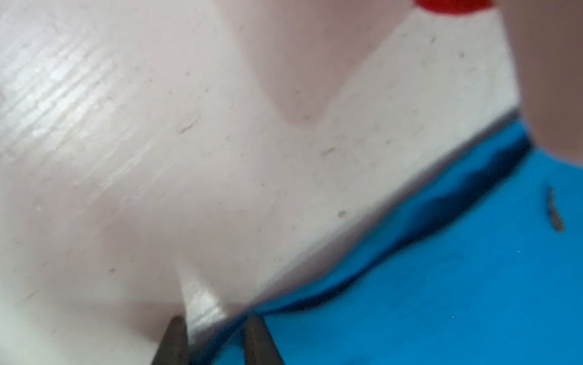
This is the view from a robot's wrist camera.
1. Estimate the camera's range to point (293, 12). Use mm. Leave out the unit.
73
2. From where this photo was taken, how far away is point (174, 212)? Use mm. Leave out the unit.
83
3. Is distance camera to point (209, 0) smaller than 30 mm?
nope
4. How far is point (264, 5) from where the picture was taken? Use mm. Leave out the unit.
70
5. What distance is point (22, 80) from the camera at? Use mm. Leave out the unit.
62
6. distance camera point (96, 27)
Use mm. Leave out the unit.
62
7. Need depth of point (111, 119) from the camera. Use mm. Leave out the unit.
70
